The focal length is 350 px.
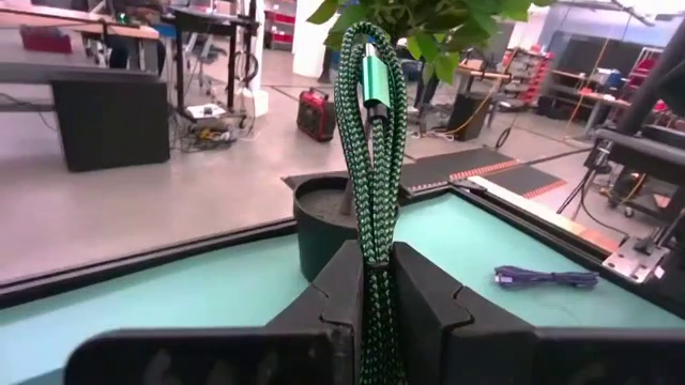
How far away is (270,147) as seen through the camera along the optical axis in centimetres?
335.8

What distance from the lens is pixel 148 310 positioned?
0.348m

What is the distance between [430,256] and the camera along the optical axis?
499 mm

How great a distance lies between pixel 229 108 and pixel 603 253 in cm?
355.7

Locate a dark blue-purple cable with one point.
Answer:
[546,279]

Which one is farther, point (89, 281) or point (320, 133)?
point (320, 133)

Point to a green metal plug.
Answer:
(373, 74)

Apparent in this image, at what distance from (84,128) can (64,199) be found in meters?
0.540

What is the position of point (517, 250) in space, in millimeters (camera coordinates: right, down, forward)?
(276, 88, 554)

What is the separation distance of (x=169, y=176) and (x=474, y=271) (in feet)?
8.301

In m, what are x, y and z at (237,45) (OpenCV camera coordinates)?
(-1.097, -1.525, 3.488)

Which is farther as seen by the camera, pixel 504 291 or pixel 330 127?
pixel 330 127

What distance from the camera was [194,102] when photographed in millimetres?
3617

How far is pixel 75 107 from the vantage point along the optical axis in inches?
87.29

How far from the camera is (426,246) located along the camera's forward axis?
520 millimetres

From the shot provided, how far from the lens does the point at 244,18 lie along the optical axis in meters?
3.287

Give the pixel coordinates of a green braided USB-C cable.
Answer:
[369, 119]

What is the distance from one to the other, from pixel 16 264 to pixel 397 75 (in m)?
2.103

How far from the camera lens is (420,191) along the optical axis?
0.657 m

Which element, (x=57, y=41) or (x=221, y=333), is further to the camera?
(x=57, y=41)
